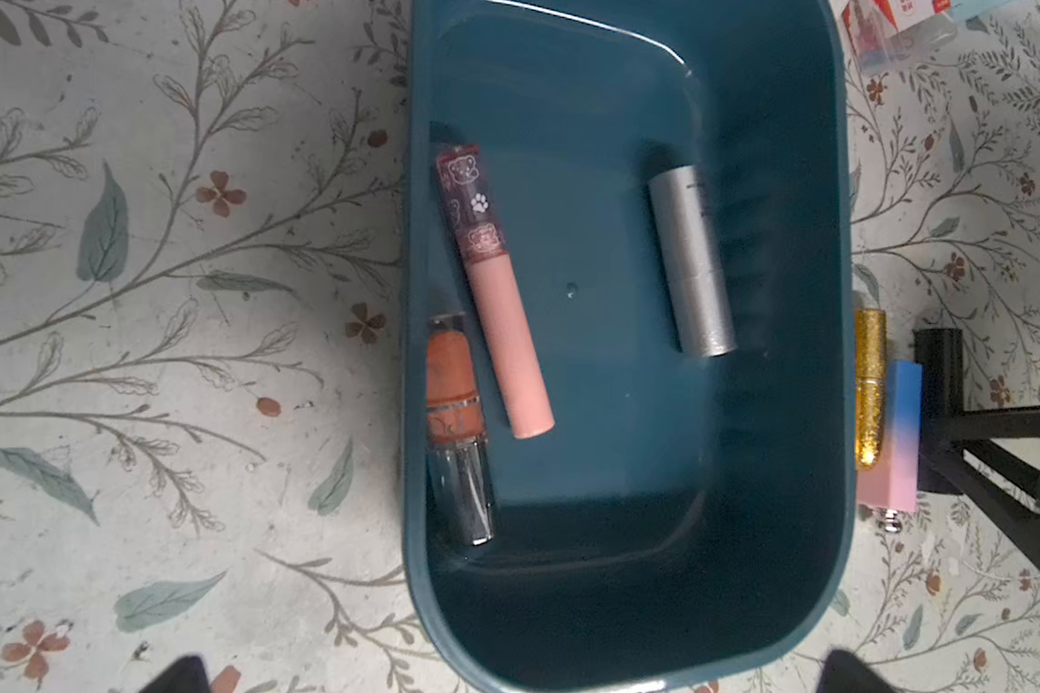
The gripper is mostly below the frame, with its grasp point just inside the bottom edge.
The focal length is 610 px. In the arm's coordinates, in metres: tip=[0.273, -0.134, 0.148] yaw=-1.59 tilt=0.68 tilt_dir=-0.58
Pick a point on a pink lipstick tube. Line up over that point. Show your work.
Pink lipstick tube: pixel (469, 208)
Spot straight below the gripper: (404, 572)
Offset right in the picture ≈ 0.033 m
Offset up in the picture ≈ 0.105 m
Picture right, in the arm's axes = (cos(yaw), sin(yaw)) = (cos(-1.59), sin(-1.59)) = (-0.019, -1.000)
Picture up, in the arm's axes = (-sin(yaw), cos(yaw)) = (1.000, -0.019)
Move = offset right × picture right + offset up × picture up = 0.033 × (-0.019, -1.000) + 0.105 × (1.000, -0.019) = (0.104, -0.035) m
Target = tip + move = (0.273, -0.134) + (0.104, -0.035) = (0.377, -0.169) m
Distance to move = √(0.104² + (-0.035)²) = 0.110 m
Already lined up (within 0.02 m)? 0.110 ≥ 0.02, so no
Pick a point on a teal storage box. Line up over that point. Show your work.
Teal storage box: pixel (627, 45)
Spot straight below the gripper: (404, 572)
Offset right in the picture ≈ 0.108 m
Offset up in the picture ≈ 0.183 m
Picture right, in the arm's axes = (cos(yaw), sin(yaw)) = (cos(-1.59), sin(-1.59)) = (-0.019, -1.000)
Picture up, in the arm's axes = (-sin(yaw), cos(yaw)) = (1.000, -0.019)
Move = offset right × picture right + offset up × picture up = 0.108 × (-0.019, -1.000) + 0.183 × (1.000, -0.019) = (0.181, -0.111) m
Target = tip + move = (0.273, -0.134) + (0.181, -0.111) = (0.454, -0.245) m
Distance to move = √(0.181² + (-0.111)²) = 0.212 m
Already lined up (within 0.02 m)? 0.212 ≥ 0.02, so no
